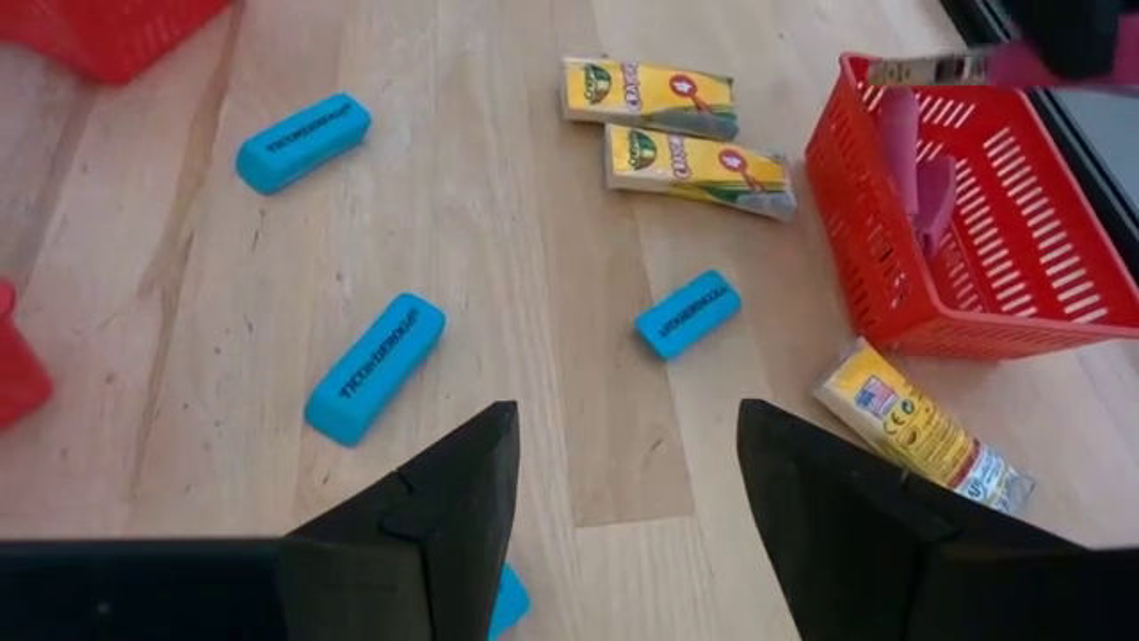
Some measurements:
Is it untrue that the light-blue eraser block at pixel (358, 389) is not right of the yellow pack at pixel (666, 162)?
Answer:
no
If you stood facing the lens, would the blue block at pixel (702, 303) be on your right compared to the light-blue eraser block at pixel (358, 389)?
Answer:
no
